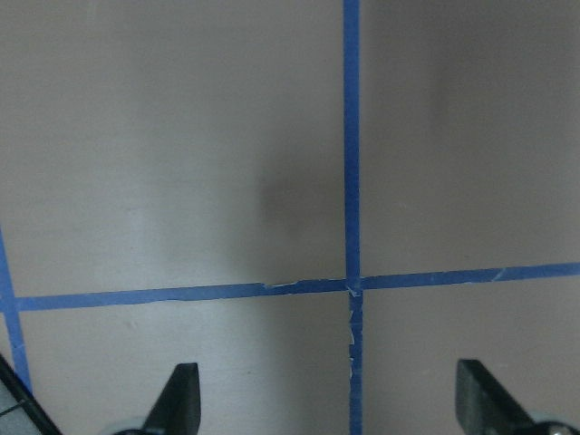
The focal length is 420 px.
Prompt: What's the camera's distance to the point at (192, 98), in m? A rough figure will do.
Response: Approximately 0.27 meters.

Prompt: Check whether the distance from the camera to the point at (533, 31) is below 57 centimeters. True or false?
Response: true

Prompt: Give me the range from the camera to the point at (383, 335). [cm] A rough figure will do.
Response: 31 centimeters from the camera.

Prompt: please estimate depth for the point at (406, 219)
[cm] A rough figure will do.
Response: 29 centimeters or so.

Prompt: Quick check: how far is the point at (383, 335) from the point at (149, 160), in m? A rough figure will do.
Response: ~0.20 meters

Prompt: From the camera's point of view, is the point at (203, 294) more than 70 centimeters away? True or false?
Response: false

